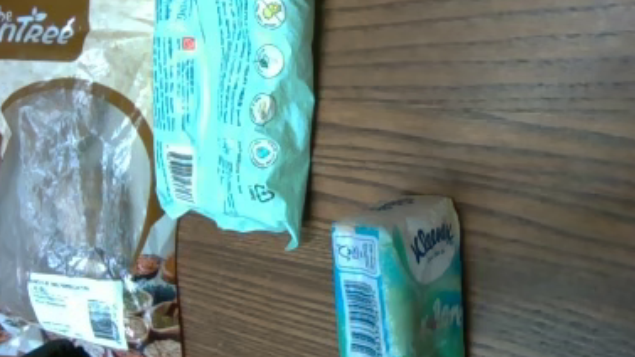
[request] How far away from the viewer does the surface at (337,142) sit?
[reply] About 230 millimetres from the camera.
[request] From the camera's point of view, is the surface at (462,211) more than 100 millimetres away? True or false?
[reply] true
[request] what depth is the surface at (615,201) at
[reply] Somewhere near 178 millimetres.
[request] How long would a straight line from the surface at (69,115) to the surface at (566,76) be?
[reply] They're about 216 millimetres apart.
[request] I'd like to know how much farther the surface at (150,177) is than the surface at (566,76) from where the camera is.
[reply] Depth difference is 90 millimetres.
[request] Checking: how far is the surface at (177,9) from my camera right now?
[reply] Maybe 230 millimetres.
